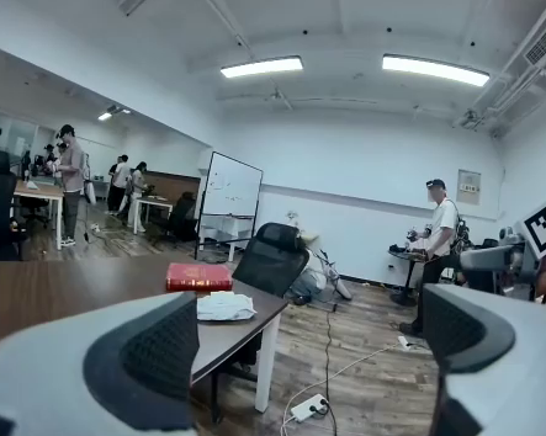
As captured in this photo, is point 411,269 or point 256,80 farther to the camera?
point 256,80

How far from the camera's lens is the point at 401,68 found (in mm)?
1324

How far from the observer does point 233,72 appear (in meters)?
2.265

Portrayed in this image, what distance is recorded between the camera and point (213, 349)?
465mm

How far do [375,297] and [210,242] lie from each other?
10.249ft

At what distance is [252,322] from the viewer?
2.026ft

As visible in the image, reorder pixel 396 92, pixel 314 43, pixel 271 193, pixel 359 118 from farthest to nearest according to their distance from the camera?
pixel 271 193, pixel 359 118, pixel 396 92, pixel 314 43

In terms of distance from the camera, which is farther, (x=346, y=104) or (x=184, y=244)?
(x=184, y=244)

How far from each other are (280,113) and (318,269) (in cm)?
309.9

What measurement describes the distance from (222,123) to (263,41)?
222.3 cm

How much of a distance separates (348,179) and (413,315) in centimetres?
230.4

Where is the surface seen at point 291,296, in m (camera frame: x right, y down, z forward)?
(0.214, 1.005, 2.306)

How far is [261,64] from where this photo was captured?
1.990 m

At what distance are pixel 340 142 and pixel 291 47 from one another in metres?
1.743

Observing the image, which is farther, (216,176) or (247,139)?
(247,139)

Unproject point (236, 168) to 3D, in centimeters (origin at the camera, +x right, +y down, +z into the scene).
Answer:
(-63.1, -82.6, 307.6)

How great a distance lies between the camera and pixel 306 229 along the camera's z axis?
334.4 cm

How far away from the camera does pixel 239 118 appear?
13.013 feet

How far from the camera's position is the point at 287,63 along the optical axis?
184.9cm

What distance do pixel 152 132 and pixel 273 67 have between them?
3.786m

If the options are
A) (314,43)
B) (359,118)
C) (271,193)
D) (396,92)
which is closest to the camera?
(314,43)

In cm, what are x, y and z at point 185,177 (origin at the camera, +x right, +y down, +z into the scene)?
(-224.2, -98.0, 459.5)

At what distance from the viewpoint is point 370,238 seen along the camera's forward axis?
2826 millimetres
